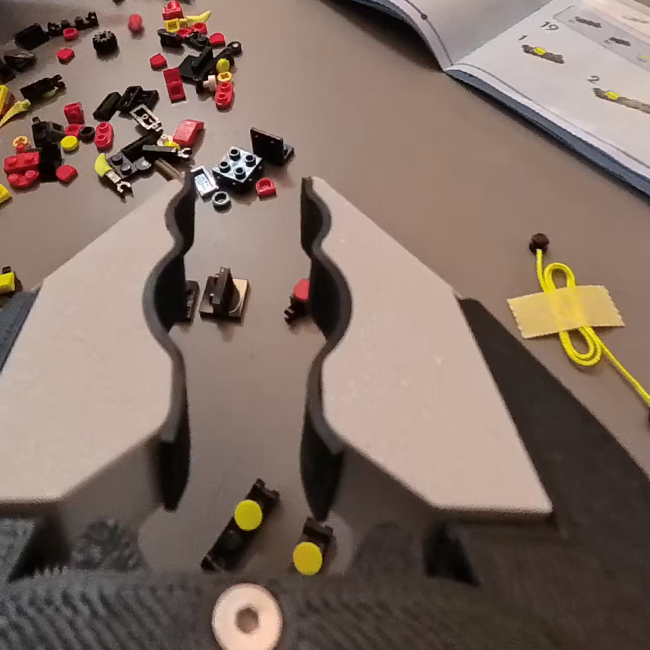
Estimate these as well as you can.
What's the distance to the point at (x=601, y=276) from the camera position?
Around 21.8 centimetres

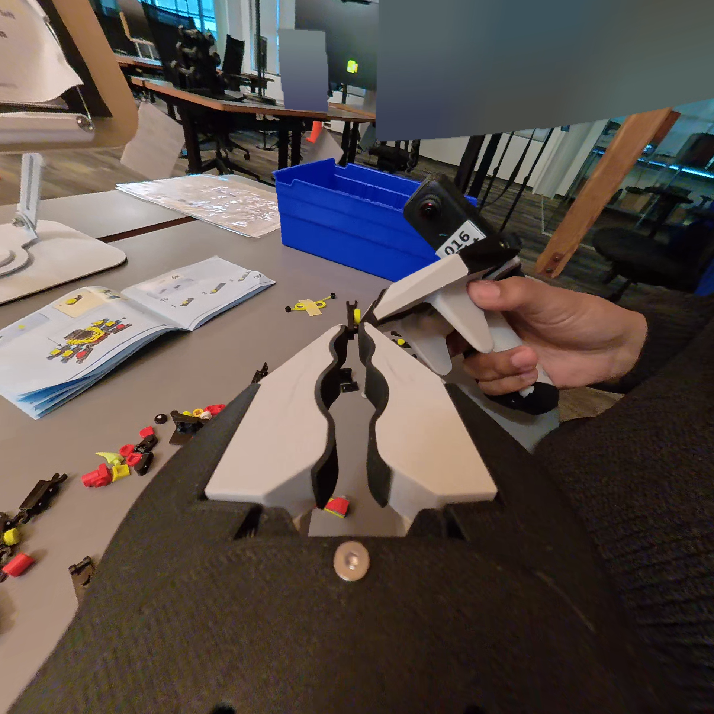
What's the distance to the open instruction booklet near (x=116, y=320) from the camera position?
Around 26.4 centimetres

